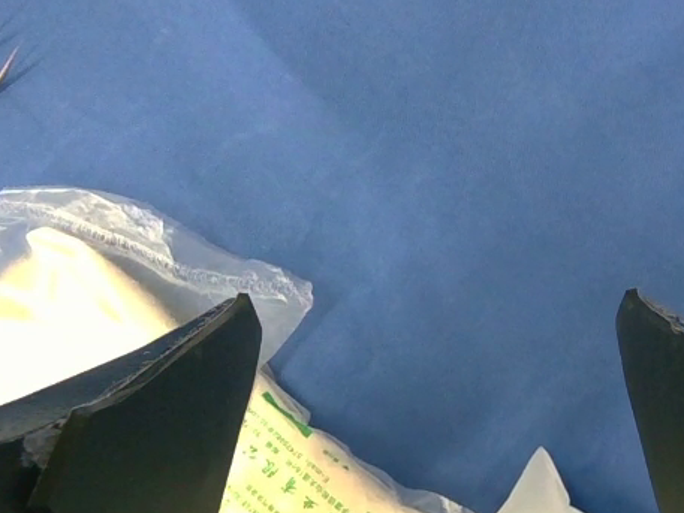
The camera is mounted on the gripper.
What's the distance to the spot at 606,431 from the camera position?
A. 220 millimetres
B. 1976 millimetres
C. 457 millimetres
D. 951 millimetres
A
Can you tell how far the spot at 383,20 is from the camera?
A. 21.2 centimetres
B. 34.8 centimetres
A
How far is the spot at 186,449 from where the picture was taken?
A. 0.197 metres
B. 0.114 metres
B
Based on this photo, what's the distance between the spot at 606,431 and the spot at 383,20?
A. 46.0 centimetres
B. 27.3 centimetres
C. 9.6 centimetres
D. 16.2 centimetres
D
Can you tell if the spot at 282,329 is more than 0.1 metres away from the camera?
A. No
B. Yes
B
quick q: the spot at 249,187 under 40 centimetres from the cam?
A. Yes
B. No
A
